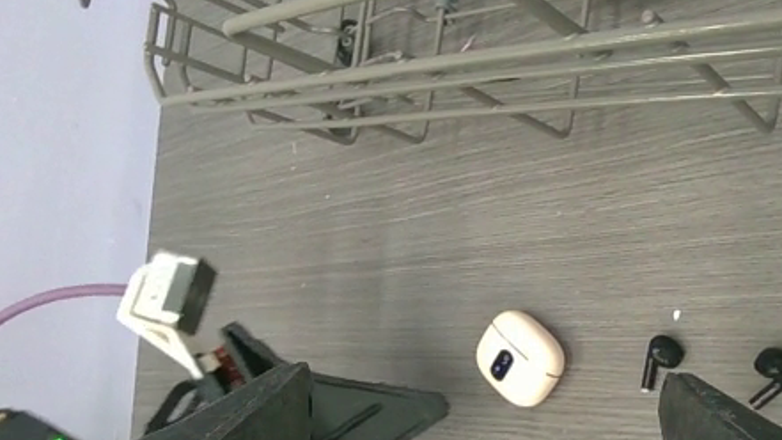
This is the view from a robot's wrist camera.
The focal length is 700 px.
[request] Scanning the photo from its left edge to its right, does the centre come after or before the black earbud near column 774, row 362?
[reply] before
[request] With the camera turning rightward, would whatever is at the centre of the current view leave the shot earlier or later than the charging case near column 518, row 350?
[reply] earlier
